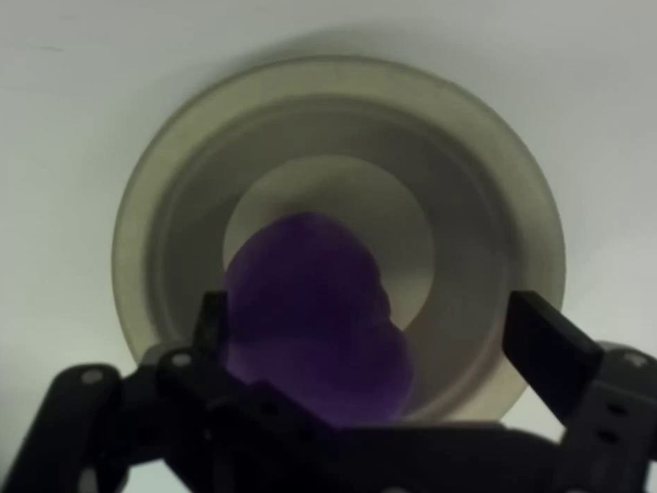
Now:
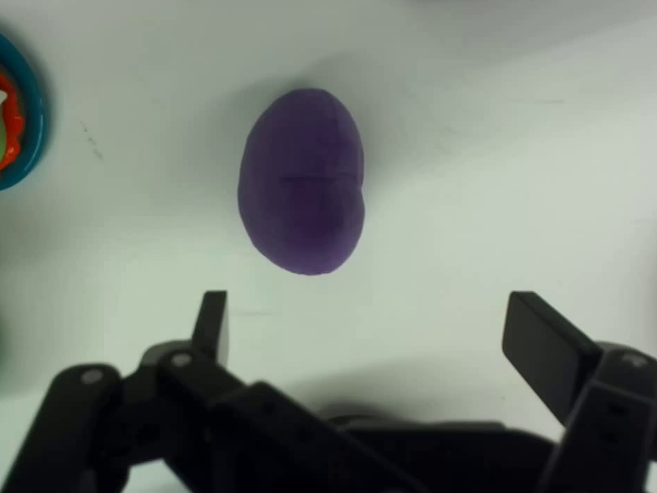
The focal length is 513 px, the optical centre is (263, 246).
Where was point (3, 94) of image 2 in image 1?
out of view
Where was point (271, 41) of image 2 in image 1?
out of view
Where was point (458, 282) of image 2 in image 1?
out of view
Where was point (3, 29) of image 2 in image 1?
out of view
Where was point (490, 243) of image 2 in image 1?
[10, 212]
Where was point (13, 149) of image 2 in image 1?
out of view
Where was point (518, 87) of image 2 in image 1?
[9, 20]
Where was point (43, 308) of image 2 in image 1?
out of view
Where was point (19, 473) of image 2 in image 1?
on the gripper
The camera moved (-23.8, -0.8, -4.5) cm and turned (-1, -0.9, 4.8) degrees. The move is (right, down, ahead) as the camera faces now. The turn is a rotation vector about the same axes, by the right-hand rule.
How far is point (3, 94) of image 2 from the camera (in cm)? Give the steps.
Same point in image 1: out of view, so can't triangulate
Depth by eye ≈ 26.7 cm
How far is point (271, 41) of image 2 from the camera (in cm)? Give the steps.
Same point in image 1: out of view, so can't triangulate
Depth by eye ≈ 26.8 cm
